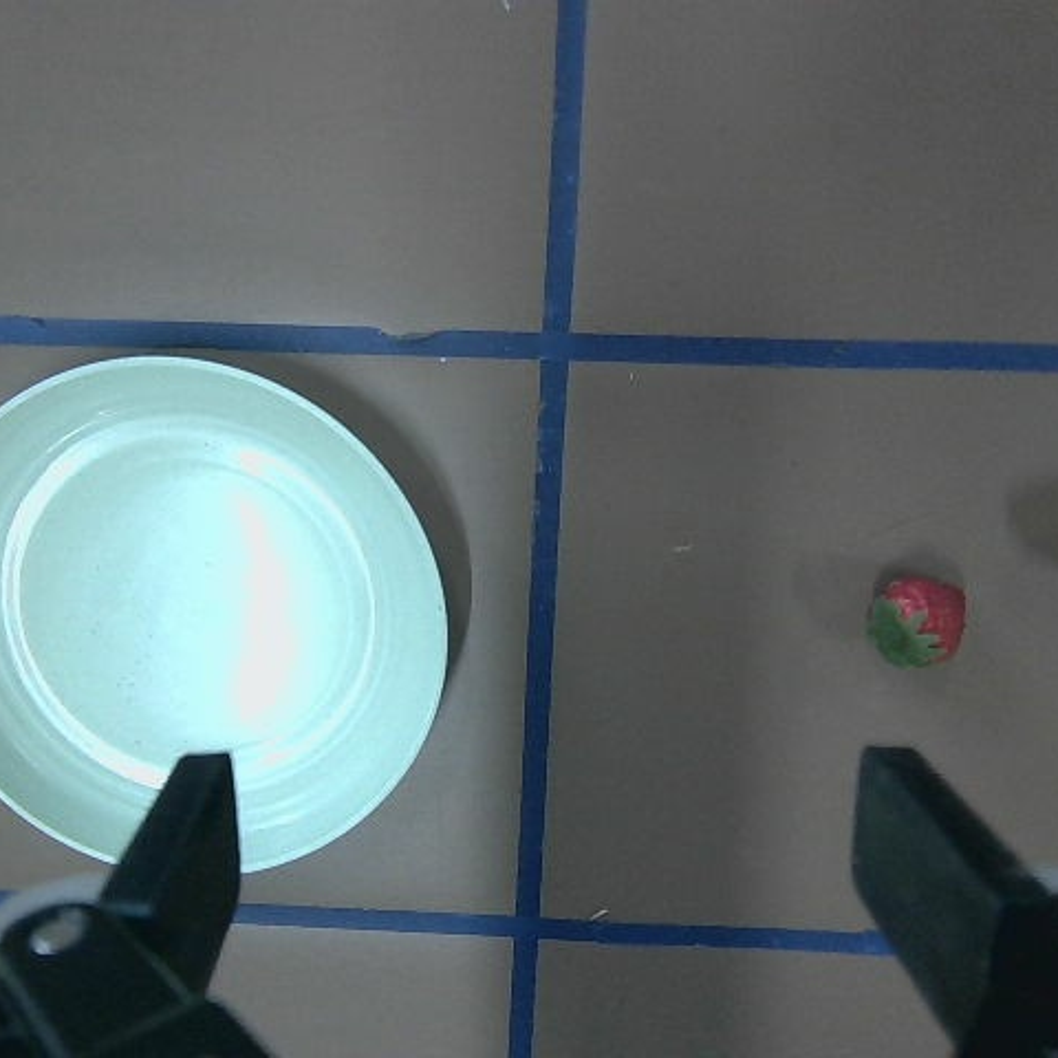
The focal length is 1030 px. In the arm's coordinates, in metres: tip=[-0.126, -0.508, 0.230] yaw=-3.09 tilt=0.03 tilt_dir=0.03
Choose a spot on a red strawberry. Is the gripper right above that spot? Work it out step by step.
Red strawberry: pixel (920, 616)
Going straight down, the gripper lands at: (532, 503)
Gap right in the picture ≈ 0.136 m
Gap up in the picture ≈ -0.036 m
Picture right, in the arm's axes = (cos(yaw), sin(yaw)) = (cos(-3.09), sin(-3.09)) = (-0.999, -0.052)
Picture up, in the arm's axes = (-sin(yaw), cos(yaw)) = (0.052, -0.999)
Move = gap right × picture right + gap up × picture up = 0.136 × (-0.999, -0.052) + (-0.036) × (0.052, -0.999) = (-0.138, 0.029) m
Goal = tip + move = (-0.126, -0.508) + (-0.138, 0.029) = (-0.264, -0.479) m
Length of the move = √((-0.138)² + 0.029²) = 0.141 m
Lined up (within 0.02 m)? 0.141 ≥ 0.02, so no
